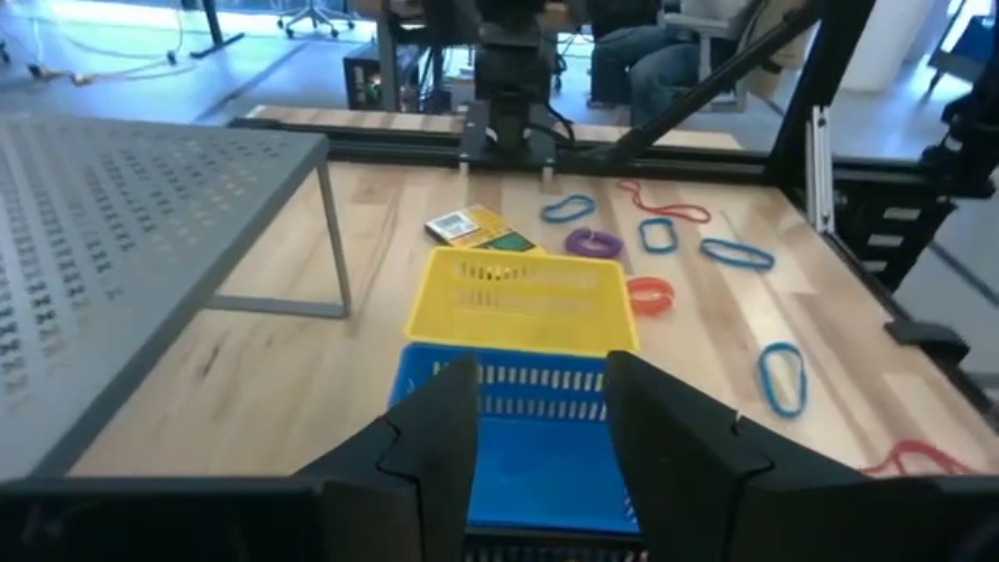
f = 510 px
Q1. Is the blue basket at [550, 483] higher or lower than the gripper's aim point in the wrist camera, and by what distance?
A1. 16.4 cm down

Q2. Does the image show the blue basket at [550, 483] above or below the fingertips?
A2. below

